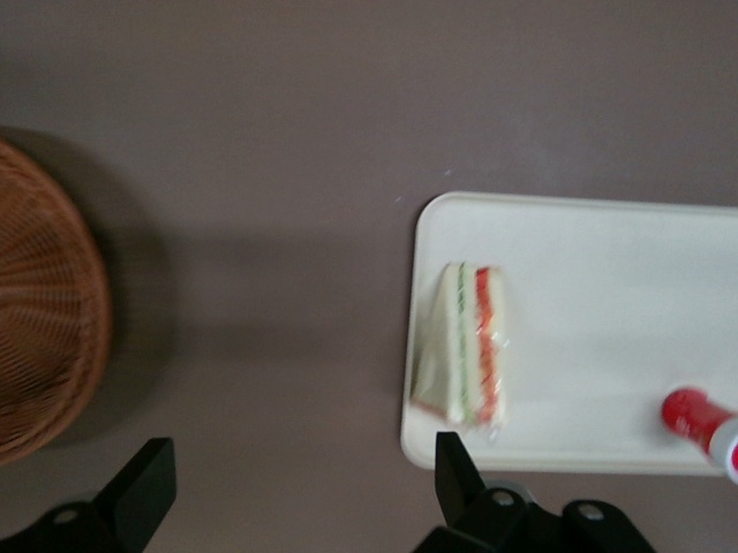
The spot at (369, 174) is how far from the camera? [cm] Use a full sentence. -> The estimated depth of the spot at (369, 174) from the camera is 39.2 cm.
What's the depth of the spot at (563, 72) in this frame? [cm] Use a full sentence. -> From the viewpoint of this photo, the spot at (563, 72) is 38.4 cm away.
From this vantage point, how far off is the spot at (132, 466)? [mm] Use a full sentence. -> Seen from the camera, the spot at (132, 466) lies at a depth of 120 mm.
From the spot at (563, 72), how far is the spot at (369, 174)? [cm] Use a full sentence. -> Going straight from the spot at (563, 72) to the spot at (369, 174) covers 18.9 cm.
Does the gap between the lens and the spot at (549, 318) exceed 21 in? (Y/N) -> N.
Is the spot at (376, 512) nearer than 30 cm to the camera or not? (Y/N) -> N.
